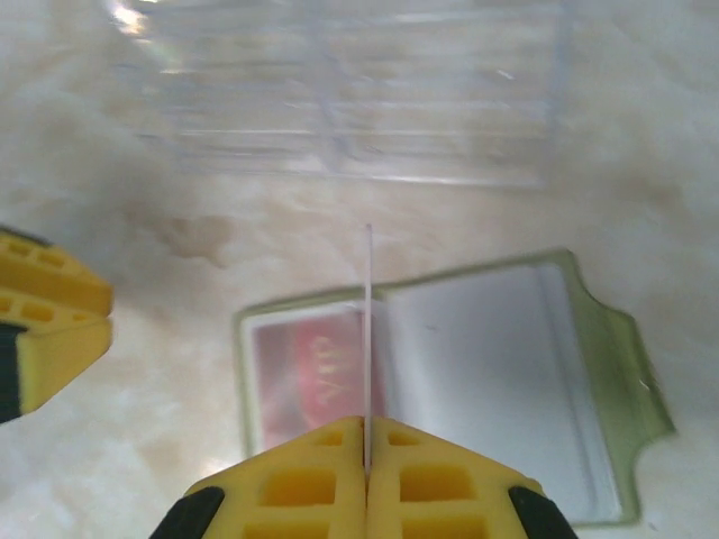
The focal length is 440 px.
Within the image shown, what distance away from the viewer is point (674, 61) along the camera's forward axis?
186 mm

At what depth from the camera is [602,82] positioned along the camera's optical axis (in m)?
0.193

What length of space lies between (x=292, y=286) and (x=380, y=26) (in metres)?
0.144

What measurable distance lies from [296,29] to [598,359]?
227 mm

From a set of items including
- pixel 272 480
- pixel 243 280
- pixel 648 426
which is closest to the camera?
pixel 272 480

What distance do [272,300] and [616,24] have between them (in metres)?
0.204

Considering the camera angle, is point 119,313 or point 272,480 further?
point 119,313

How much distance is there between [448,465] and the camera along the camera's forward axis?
0.230 ft

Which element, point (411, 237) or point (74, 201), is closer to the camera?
point (411, 237)

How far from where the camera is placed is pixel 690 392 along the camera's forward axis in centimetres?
16.4

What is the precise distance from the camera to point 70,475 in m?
0.238

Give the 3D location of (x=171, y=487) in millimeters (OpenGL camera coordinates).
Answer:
(-94, -107, -219)

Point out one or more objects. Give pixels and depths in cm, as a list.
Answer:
- open holder (483, 371): 18.7 cm

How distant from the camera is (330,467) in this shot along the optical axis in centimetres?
7.0

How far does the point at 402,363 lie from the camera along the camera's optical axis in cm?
19.7

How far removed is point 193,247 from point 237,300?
1.64 inches

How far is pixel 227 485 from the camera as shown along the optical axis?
64mm

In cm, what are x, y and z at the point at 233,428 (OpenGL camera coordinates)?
(-6.2, -7.5, -21.5)
